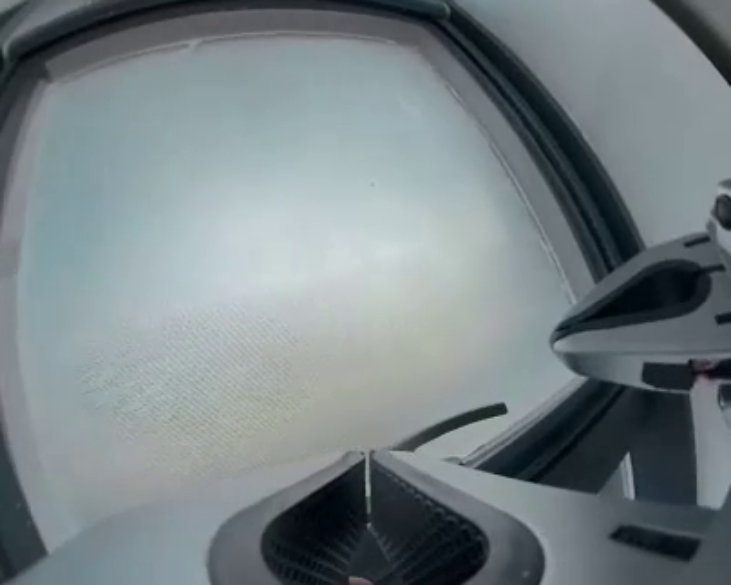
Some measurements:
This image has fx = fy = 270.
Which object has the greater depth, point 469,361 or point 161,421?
point 469,361

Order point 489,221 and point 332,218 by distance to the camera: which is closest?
point 332,218

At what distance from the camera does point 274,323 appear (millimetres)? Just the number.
247

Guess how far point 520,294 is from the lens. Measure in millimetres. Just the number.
352

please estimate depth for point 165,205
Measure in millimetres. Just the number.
254

